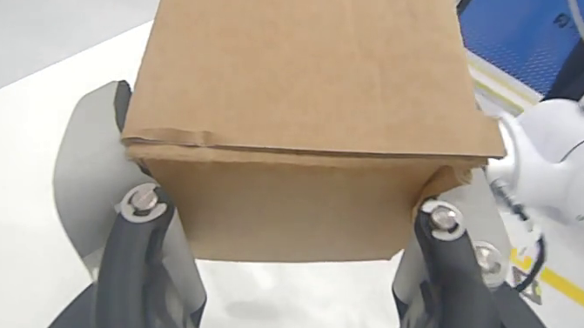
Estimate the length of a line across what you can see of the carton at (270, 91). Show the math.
Real size: about 7.7 cm
Edges: (134, 84), (477, 102)
Size in the image = sqrt((477 - 134)^2 + (102 - 84)^2) = 343 px
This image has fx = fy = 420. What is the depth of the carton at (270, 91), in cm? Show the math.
Distance = focal length * real size / size in the image = 420 * 7.7 / 343 = 9.4 cm
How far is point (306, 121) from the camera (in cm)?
9.0
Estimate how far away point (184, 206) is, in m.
0.10
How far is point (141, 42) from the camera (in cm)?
62.1
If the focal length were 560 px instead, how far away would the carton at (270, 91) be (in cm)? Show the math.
Distance = focal length * real size / size in the image = 560 * 7.7 / 343 = 12.6 cm
